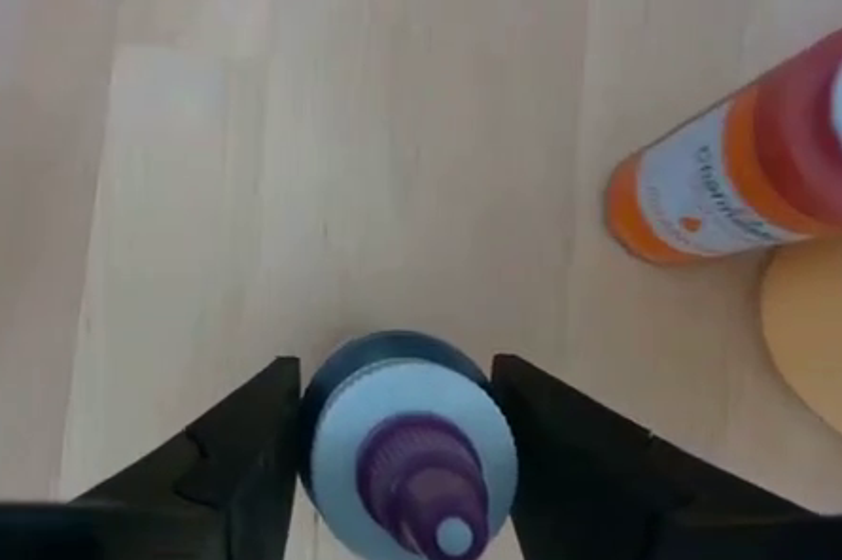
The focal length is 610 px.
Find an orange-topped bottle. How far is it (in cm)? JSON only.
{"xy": [803, 161], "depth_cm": 10.6}
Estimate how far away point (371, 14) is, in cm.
19.0
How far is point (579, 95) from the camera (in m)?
0.188
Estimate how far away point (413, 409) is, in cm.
8.4
